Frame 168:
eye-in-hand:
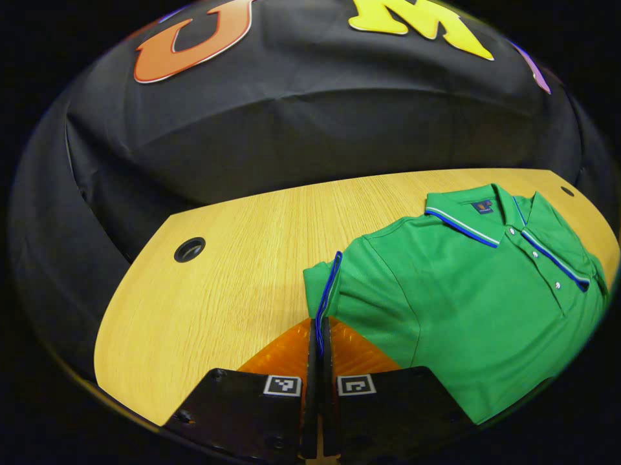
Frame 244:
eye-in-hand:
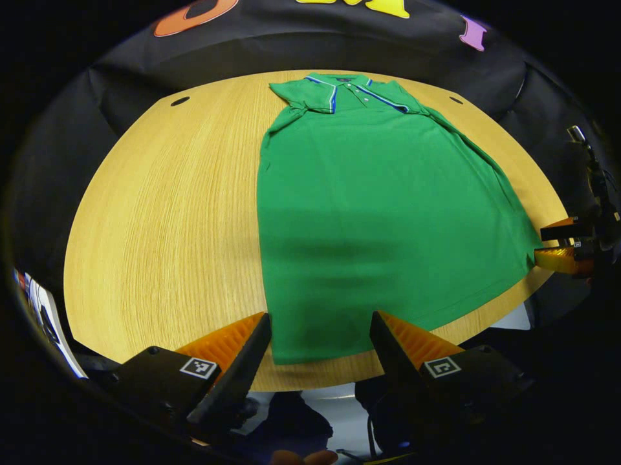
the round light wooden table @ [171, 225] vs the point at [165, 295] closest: The point at [165, 295].
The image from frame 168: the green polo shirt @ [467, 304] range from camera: 4.7 inches.
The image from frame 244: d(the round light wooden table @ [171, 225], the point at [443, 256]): 10.7 inches.
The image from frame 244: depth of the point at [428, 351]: 3.1 inches.
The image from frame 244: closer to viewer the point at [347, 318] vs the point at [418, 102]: The point at [347, 318].
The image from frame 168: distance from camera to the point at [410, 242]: 7.3 inches.
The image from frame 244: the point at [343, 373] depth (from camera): 4.9 inches.
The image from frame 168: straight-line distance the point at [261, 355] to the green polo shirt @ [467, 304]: 6.0 inches.
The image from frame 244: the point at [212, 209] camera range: 7.4 inches.
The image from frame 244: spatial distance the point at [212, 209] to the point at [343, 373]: 8.1 inches.
